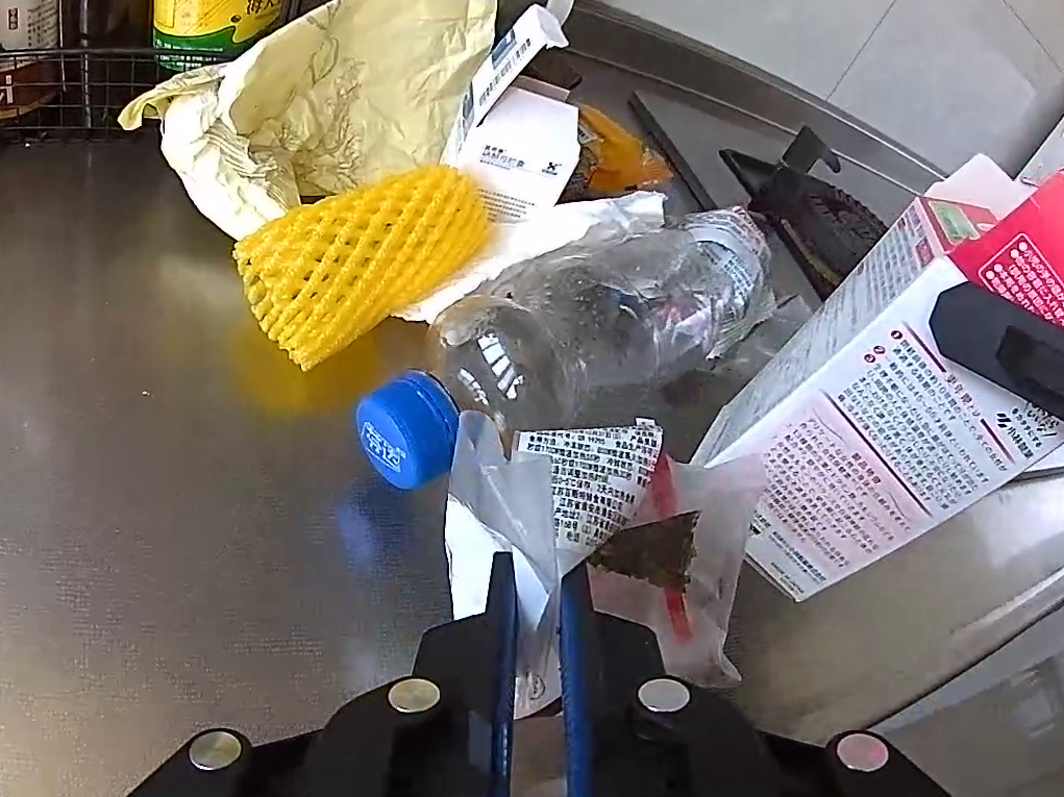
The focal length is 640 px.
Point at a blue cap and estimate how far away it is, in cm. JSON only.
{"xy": [402, 443], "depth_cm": 17.0}
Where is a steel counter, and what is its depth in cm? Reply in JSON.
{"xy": [20, 469], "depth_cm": 15.1}
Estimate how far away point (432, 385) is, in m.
0.177
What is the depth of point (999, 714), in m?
1.230
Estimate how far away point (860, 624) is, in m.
0.246
